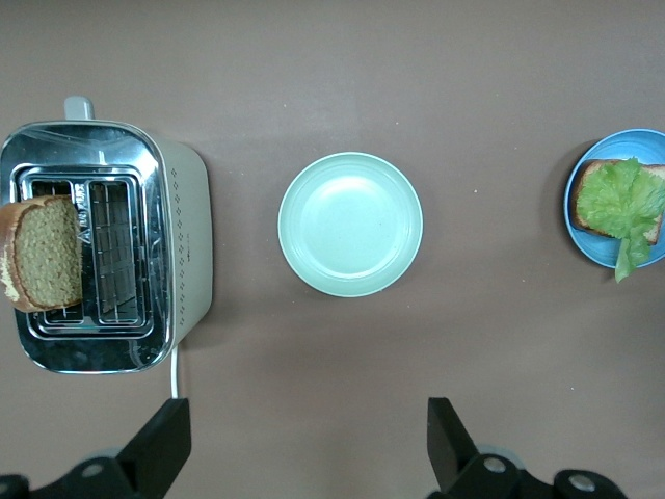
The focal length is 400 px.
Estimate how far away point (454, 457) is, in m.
0.114
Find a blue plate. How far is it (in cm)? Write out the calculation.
Pixel: (349, 224)
Edges: (278, 224), (422, 224)
Apparent span = 422 - 278 = 144 px
Actual span ~ 19.8 cm
Distance = focal length * actual span / apparent span = 400 * 19.8 / 144 = 55.0 cm
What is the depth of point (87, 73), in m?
0.530
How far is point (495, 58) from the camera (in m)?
0.554
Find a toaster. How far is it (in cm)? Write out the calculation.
Pixel: (135, 184)
Edges: (100, 121), (116, 372)
Apparent span = sqrt((116 - 100)**2 + (372 - 121)**2) = 252 px
Actual span ~ 24.5 cm
Distance = focal length * actual span / apparent span = 400 * 24.5 / 252 = 38.9 cm
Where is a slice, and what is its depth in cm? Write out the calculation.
Pixel: (40, 248)
Edges: (37, 198), (42, 310)
Apparent span = sqrt((42 - 37)**2 + (310 - 198)**2) = 112 px
Actual span ~ 10.1 cm
Distance = focal length * actual span / apparent span = 400 * 10.1 / 112 = 36.1 cm
